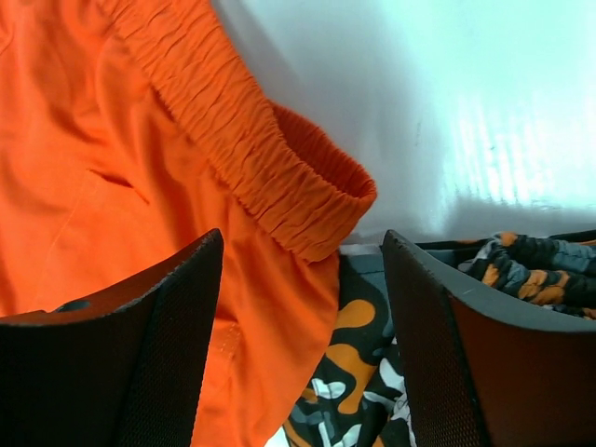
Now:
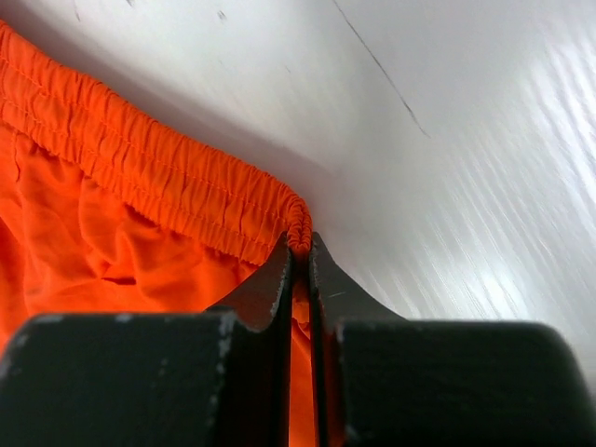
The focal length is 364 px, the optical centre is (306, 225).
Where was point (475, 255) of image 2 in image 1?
[468, 80]
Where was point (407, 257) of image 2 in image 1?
[407, 78]
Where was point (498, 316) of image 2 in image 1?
[475, 140]
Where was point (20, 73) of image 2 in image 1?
out of view
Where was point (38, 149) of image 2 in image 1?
out of view
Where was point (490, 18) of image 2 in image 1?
out of view
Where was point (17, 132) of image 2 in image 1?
out of view
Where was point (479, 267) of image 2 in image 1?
[468, 92]
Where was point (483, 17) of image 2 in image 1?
out of view
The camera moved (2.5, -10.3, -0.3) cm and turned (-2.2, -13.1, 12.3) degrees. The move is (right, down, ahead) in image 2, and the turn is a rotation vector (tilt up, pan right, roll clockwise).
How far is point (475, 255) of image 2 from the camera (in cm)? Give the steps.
Match in image 1: (468, 80)
Lens distortion: small
Without the rotation = (468, 80) rotated by (2.2, 13.1, -12.3) degrees = (541, -3)
Parallax in y = -3 - 255 = -258 px
Pixels from centre = -3 - 225 = -228 px
Depth = (focal length * move down - pixels from centre * move ahead) / parallax = (364 * (-10.3) - (-228) * (-0.3)) / (-258) = (-3749.2 - 68.4) / (-258) = -3817.6 / (-258) = 14.8 cm
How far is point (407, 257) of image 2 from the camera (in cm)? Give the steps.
Match in image 1: (407, 78)
Lens distortion: small
Without the rotation = (407, 78) rotated by (2.2, 13.1, -12.3) degrees = (466, 18)
Parallax in y = 18 - 257 = -239 px
Pixels from centre = 18 - 225 = -207 px
Depth = (focal length * move down - pixels from centre * move ahead) / parallax = (364 * (-10.3) - (-207) * (-0.3)) / (-239) = (-3749.2 - 62.1) / (-239) = -3811.3 / (-239) = 15.9 cm
